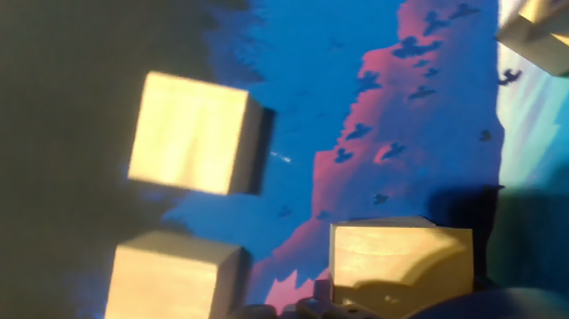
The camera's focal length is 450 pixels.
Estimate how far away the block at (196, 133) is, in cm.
26.1
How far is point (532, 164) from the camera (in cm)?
31.0
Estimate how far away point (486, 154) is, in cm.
31.0
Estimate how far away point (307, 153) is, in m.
0.315
